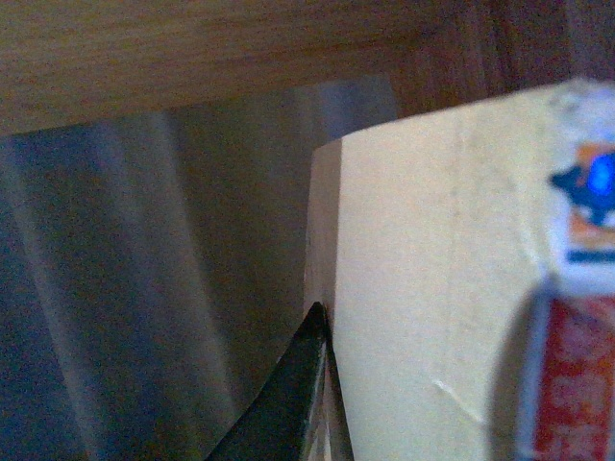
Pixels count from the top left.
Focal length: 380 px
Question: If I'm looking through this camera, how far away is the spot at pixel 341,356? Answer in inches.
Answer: 3.2 inches

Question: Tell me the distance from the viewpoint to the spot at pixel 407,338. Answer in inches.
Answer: 2.5 inches

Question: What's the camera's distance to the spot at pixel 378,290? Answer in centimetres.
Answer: 6.9 centimetres

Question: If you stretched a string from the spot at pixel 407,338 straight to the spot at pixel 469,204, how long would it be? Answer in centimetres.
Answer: 2.4 centimetres

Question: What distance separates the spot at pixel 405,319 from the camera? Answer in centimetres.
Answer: 6.3 centimetres

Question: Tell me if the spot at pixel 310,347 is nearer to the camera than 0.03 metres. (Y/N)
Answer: N

